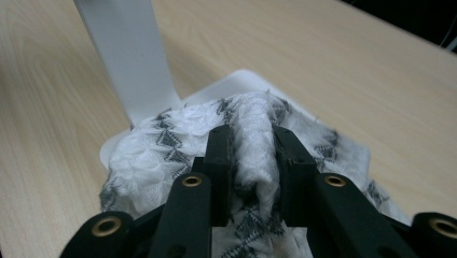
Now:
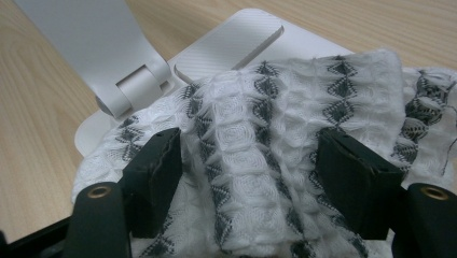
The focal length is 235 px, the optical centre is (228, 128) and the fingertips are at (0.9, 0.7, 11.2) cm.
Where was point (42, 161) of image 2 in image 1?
[62, 168]
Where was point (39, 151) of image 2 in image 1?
[59, 157]
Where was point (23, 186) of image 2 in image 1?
[43, 186]
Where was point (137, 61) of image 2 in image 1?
[166, 104]
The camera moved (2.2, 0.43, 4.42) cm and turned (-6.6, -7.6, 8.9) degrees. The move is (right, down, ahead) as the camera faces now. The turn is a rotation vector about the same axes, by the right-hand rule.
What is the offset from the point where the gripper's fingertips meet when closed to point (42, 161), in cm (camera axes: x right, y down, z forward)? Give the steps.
Same point in image 1: (62, 168)
Lens distortion: small
With the camera's turn undone = (62, 168) rotated by (6.6, 7.6, -8.9) degrees = (112, 159)
Shift in x = 112 - 42 = 70 px
Pixels from centre = 112 - 228 = -116 px
Depth = (focal length * move right - pixels from centre * move ahead) / shift = (235 * 2.2 - (-116) * 4.42) / 70 = (517 - (-512.72)) / 70 = 1029.72 / 70 = 14.7 cm
Right of the camera = (x - centre x) * depth / focal length = (42 - 228) * 14.7 / 235 = -11.6 cm
Down from the camera = (y - centre y) * depth / focal length = (161 - 128) * 14.7 / 235 = 2.1 cm
Offset = (right, down, depth) - fingertips = (-11.6, 2.1, 14.7) - (0.9, 0.7, 11.2) = (-12.5, 1.4, 3.5) cm
Between the fingers? no
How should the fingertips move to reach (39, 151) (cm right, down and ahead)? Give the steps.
Same point in image 1: (59, 157)
Lens distortion: small
With the camera's turn undone = (59, 157) rotated by (6.6, 7.6, -8.9) degrees = (108, 150)
Shift in x = 108 - 39 = 69 px
Pixels from centre = 108 - 228 = -120 px
Depth = (focal length * move right - pixels from centre * move ahead) / shift = (235 * 2.2 - (-120) * 4.42) / 69 = (517 - (-530.4)) / 69 = 1047.4 / 69 = 15.2 cm
Right of the camera = (x - centre x) * depth / focal length = (39 - 228) * 15.2 / 235 = -12.2 cm
Down from the camera = (y - centre y) * depth / focal length = (151 - 128) * 15.2 / 235 = 1.5 cm
Offset = (right, down, depth) - fingertips = (-12.2, 1.5, 15.2) - (0.9, 0.7, 11.2) = (-13.1, 0.8, 4.0) cm
Between the fingers? no
